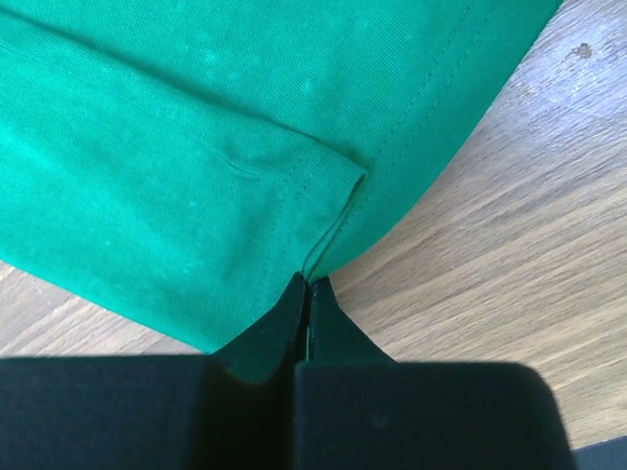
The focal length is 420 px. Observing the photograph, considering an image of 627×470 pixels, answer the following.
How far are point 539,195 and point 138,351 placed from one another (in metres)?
0.173

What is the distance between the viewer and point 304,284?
135 mm

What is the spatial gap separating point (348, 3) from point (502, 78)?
0.048m

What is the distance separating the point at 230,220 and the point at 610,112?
0.124 metres

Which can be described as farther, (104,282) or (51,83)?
(104,282)

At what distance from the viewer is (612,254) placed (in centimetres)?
13.4

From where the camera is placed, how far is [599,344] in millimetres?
149

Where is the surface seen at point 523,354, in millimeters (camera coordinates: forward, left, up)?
(156, -80, -45)

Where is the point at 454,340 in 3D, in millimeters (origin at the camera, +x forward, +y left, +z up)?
(159, -54, -40)

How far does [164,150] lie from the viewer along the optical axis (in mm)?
146

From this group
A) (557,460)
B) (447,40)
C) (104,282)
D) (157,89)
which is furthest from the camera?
(104,282)

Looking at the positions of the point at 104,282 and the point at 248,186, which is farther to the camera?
the point at 104,282

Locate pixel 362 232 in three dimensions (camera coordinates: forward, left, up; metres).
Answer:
(0.143, -0.016, 0.001)

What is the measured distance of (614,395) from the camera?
157 mm

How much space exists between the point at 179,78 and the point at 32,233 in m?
0.092

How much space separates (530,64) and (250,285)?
118 millimetres

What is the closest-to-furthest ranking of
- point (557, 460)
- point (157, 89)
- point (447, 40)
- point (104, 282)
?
point (557, 460), point (447, 40), point (157, 89), point (104, 282)

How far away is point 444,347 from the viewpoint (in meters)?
0.161

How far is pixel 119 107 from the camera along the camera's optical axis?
0.468 feet

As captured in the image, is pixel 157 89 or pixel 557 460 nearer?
pixel 557 460

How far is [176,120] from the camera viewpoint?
0.459 feet

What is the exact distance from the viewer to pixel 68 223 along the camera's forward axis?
166mm

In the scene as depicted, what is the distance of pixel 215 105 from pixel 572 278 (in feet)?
0.435
